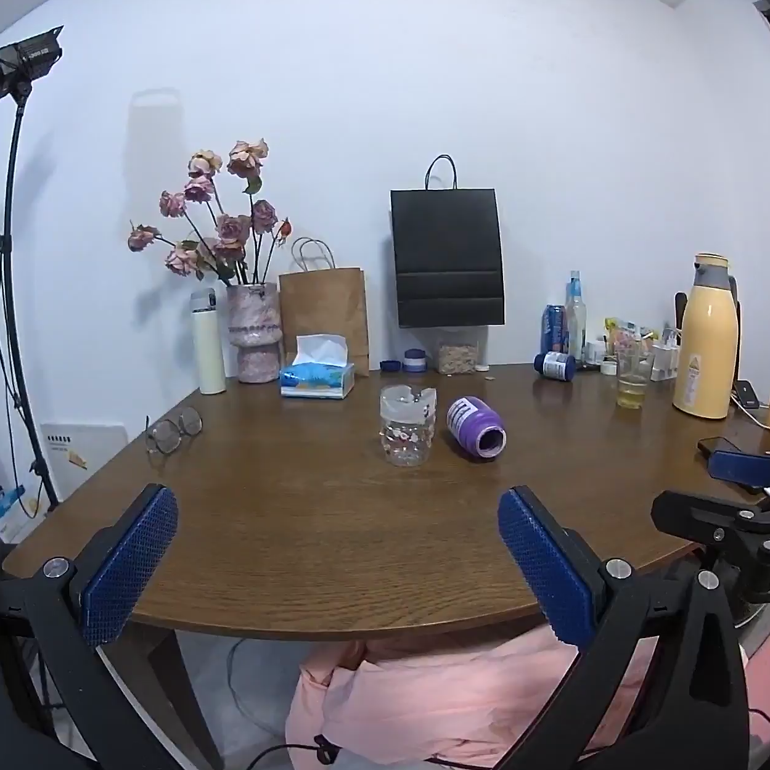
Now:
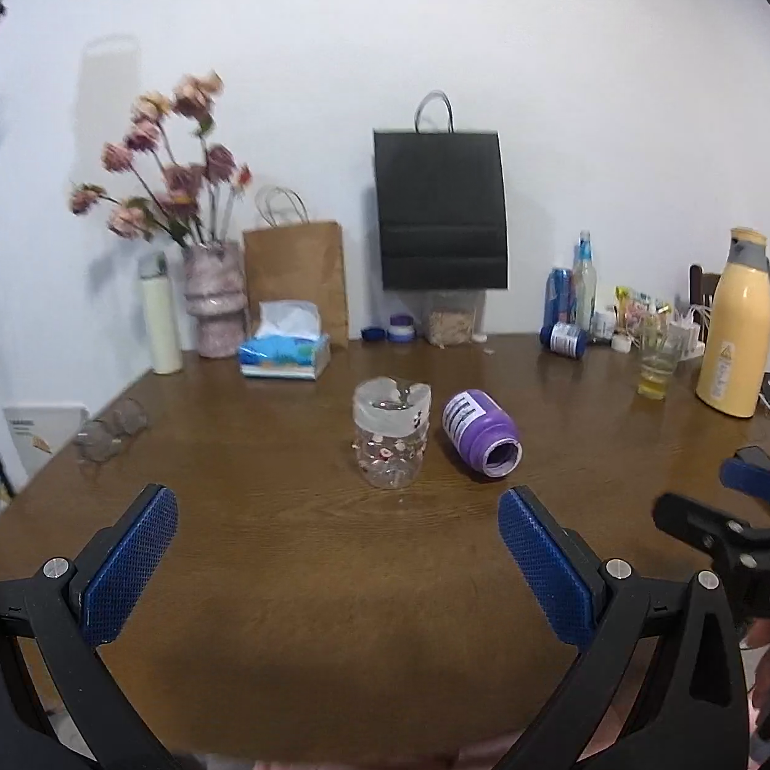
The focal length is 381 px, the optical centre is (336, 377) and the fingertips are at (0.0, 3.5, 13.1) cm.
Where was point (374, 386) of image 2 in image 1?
[394, 390]
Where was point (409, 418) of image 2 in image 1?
[420, 409]
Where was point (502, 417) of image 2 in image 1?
[491, 413]
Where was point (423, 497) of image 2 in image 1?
[431, 471]
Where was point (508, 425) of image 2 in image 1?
[496, 418]
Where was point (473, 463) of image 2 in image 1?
[469, 448]
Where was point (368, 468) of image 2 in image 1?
[389, 450]
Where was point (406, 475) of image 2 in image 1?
[418, 458]
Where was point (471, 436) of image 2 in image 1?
[467, 426]
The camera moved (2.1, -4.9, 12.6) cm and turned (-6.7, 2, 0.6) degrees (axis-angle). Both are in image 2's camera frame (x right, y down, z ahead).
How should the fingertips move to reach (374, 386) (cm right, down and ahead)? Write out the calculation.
In image 1: (394, 390)
Lens distortion: small
With the camera's turn undone = (394, 390) rotated by (6.7, -2, -0.6) degrees = (380, 345)
Disparity in y = 345 - 386 = -41 px
Pixels from centre = 345 - 377 = -32 px
Depth = (focal length · move down - pixels from centre · move ahead) / disparity = (381 · (-4.9) - (-32) · 12.6) / (-41) = (-1866.9 - (-403.2)) / (-41) = -1463.7 / (-41) = 35.7 cm
Right of the camera = (x - centre x) · depth / focal length = (374 - 336) · 35.7 / 381 = 3.6 cm
Down from the camera = (y - centre y) · depth / focal length = (386 - 377) · 35.7 / 381 = 0.8 cm
From the fingertips = (right, down, depth) - fingertips = (3.6, 0.8, 35.7) - (0.0, 3.5, 13.1) = (3.6, -2.7, 22.6) cm
Would closing now pinch that exact spot? no
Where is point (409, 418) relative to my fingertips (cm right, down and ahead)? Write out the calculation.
In image 1: (420, 409)
Lens distortion: small
With the camera's turn undone = (420, 409) rotated by (6.7, -2, -0.6) degrees = (406, 363)
Disparity in y = 363 - 418 = -55 px
Pixels from centre = 363 - 377 = -14 px
Depth = (focal length · move down - pixels from centre · move ahead) / disparity = (381 · (-4.9) - (-14) · 12.6) / (-55) = (-1866.9 - (-176.4)) / (-55) = -1690.5 / (-55) = 30.7 cm
Right of the camera ≈ 6.0 cm
Down from the camera ≈ 3.4 cm
From the fingertips = (right, down, depth) - fingertips = (6.0, 3.4, 30.7) - (0.0, 3.5, 13.1) = (6.0, -0.1, 17.6) cm
Would closing now pinch that exact spot? no
